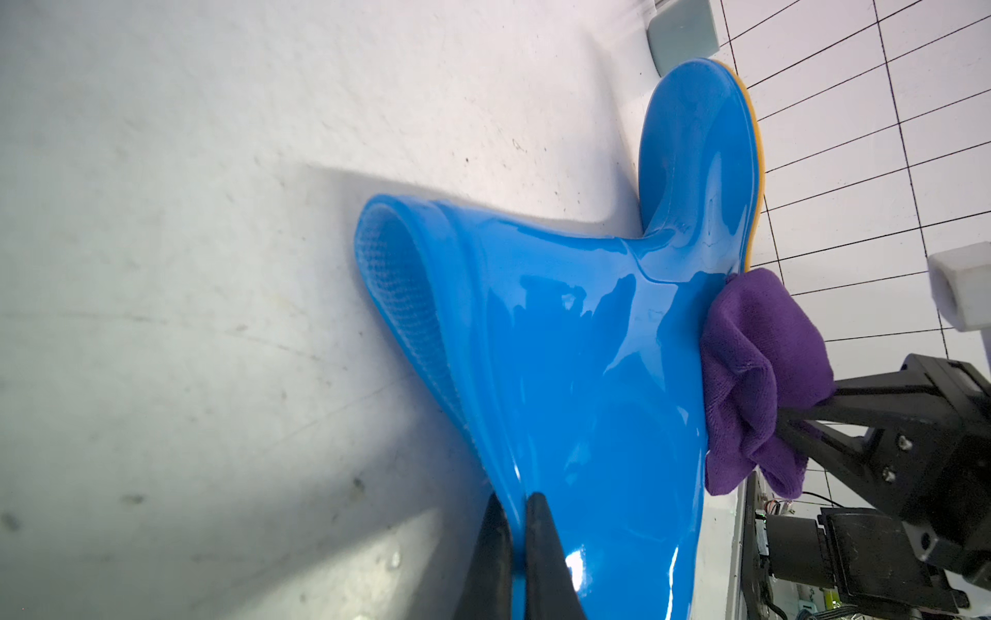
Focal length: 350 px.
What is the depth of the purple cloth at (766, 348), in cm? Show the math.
Real size ≈ 12.8 cm
Opposite edges: (764, 269), (772, 488)
Apparent size = √((772 - 764)² + (488 - 269)²) = 219 px
Distance = focal length · real size / apparent size = 350 · 12.8 / 219 = 20.5 cm
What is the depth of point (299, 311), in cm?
7.1
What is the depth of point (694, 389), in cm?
18.6
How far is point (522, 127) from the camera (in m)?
0.155
